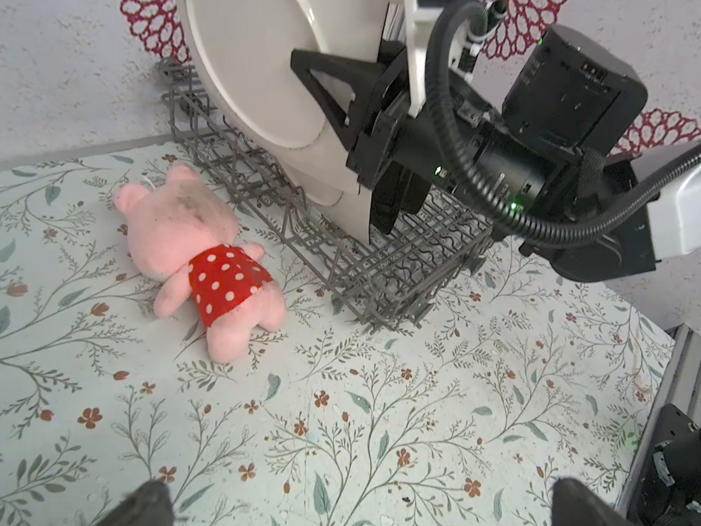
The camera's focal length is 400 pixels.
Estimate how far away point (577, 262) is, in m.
0.29
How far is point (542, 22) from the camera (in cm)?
68.4
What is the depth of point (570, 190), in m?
0.28
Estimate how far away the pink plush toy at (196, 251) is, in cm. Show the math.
Real size: about 18.5 cm
Endpoints: (166, 181), (242, 356)
Size in the image = sqrt((242 - 166)^2 + (356 - 181)^2) = 191 px
Depth = focal length * real size / size in the image = 400 * 18.5 / 191 = 38.7 cm
